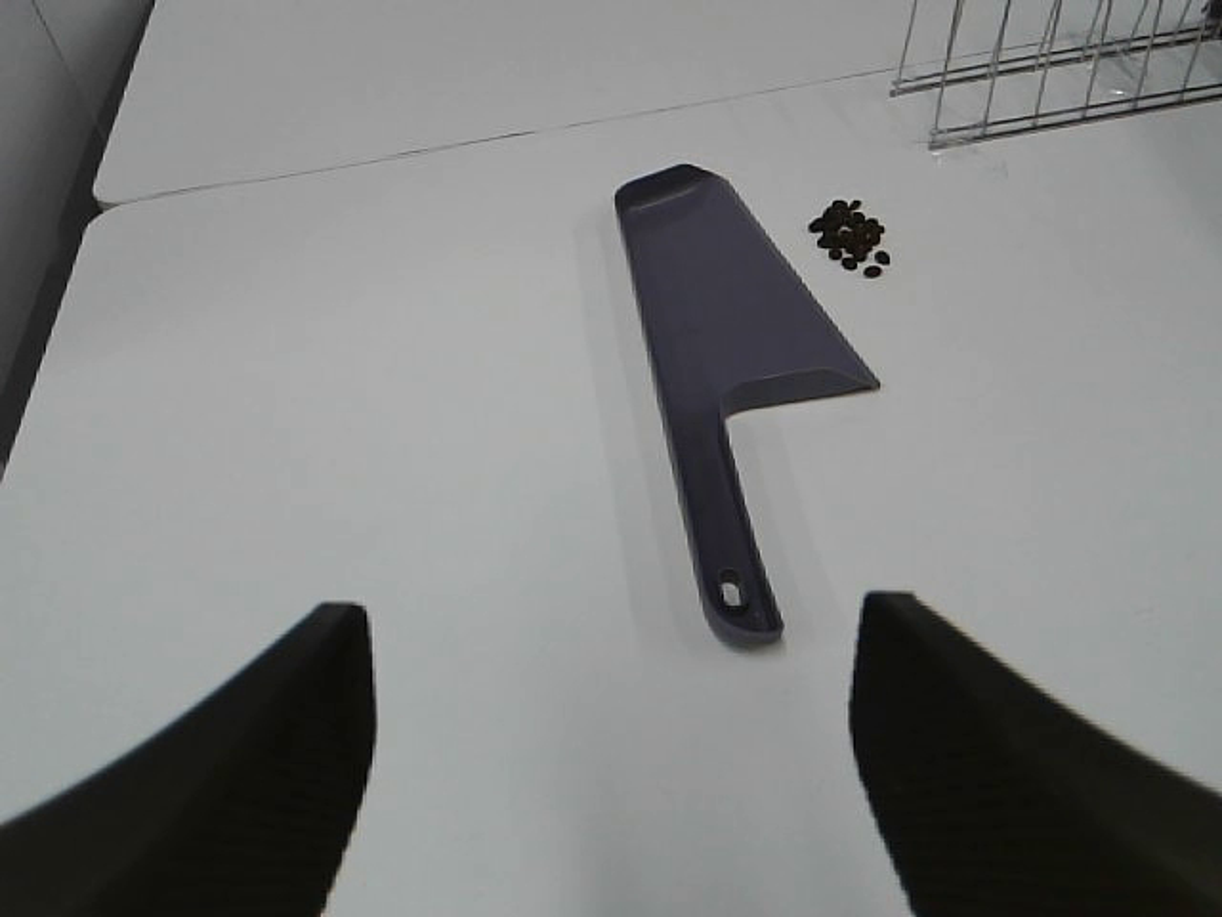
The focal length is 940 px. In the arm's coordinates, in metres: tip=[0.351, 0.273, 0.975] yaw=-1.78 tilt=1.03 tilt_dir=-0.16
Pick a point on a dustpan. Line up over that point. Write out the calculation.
Dustpan: at (736, 354)
Going straight down, the gripper lands: below the image
Offset right in the image ≈ 0.057 m
Offset up in the image ≈ 0.293 m
Image right, in the arm's axes = (cos(yaw), sin(yaw)) = (cos(-1.78), sin(-1.78)) = (-0.208, -0.978)
Image up, in the arm's axes = (-sin(yaw), cos(yaw)) = (0.978, -0.208)
Move = offset right × image right + offset up × image up = 0.057 × (-0.208, -0.978) + 0.293 × (0.978, -0.208) = (0.275, -0.117) m
Goal = tip + move = (0.351, 0.273) + (0.275, -0.117) = (0.626, 0.156) m
Distance to move = √(0.275² + (-0.117)²) = 0.299 m
Lined up already (within 0.02 m)? 0.299 ≥ 0.02, so no
